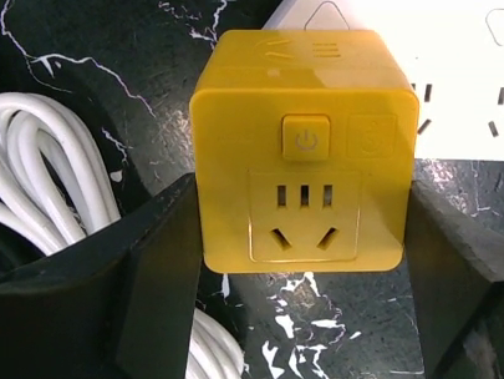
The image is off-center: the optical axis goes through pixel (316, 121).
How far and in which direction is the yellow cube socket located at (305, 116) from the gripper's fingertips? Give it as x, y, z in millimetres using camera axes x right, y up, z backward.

(-1, 21, 26)

